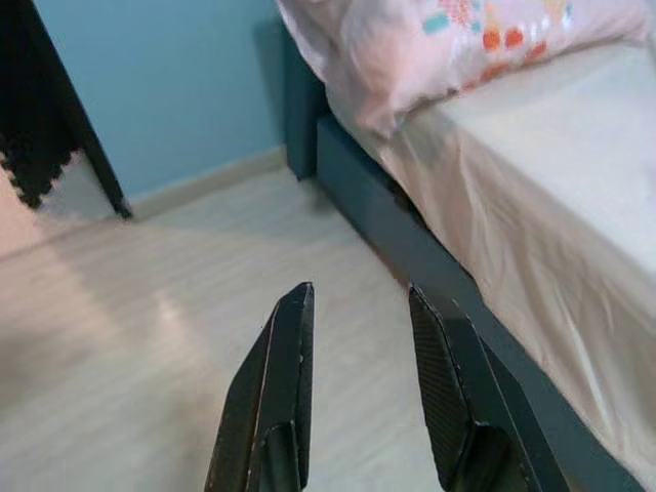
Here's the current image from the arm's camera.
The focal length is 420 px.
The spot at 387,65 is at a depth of 589 mm.
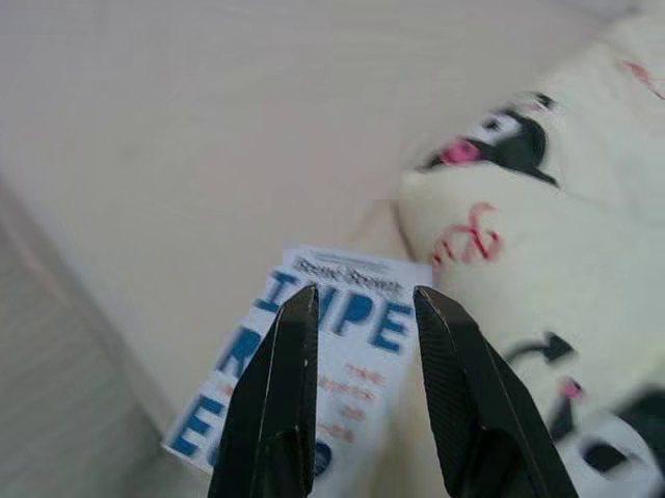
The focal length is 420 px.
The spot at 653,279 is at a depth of 271 mm.
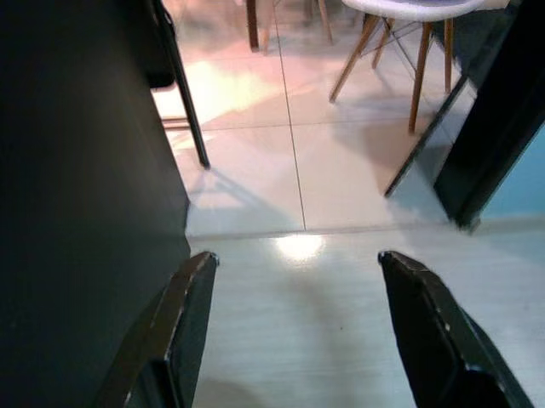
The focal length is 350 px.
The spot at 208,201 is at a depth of 1089 mm.
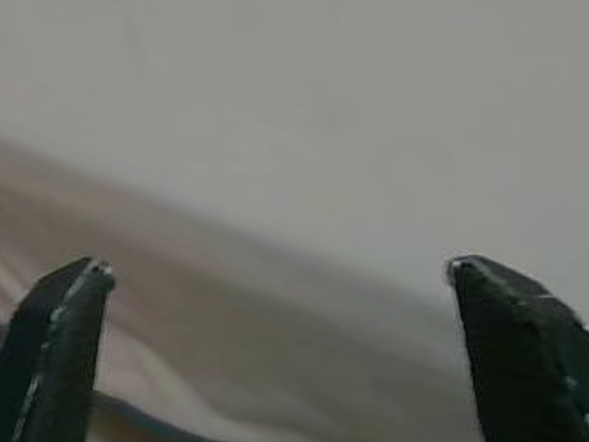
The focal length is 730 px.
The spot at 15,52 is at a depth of 564 mm.
